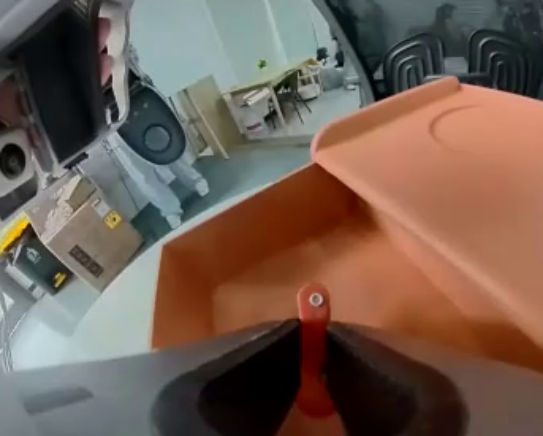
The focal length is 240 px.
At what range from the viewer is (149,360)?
0.072m

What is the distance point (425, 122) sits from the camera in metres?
0.119

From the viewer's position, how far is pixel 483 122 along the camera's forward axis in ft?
0.320

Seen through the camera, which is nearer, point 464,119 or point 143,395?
point 143,395

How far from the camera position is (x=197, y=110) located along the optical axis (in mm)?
2484

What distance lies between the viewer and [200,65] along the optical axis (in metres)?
2.591

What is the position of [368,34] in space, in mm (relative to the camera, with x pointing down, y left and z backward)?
(-357, -172, -362)

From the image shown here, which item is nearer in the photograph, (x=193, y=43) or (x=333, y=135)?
(x=333, y=135)

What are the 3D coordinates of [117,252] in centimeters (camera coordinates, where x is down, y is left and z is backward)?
(26.6, 117.2, -172.4)

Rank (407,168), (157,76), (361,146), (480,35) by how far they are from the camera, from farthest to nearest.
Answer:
1. (157,76)
2. (480,35)
3. (361,146)
4. (407,168)

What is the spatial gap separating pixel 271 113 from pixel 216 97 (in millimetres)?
916

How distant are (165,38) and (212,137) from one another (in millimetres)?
1218

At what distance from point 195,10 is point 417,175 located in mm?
3483

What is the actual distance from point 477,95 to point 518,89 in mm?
383

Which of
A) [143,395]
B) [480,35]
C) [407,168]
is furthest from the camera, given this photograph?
[480,35]

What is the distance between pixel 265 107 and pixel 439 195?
137.15 inches

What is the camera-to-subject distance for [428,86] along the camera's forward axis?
13.3 cm

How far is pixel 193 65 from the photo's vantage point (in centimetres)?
252.1

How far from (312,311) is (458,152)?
10.4cm

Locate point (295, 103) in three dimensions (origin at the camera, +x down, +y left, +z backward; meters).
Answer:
(-1.707, -0.313, -3.350)

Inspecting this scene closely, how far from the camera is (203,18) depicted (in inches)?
96.29

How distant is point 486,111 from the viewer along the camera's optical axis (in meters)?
0.103

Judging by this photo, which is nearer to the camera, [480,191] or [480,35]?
[480,191]
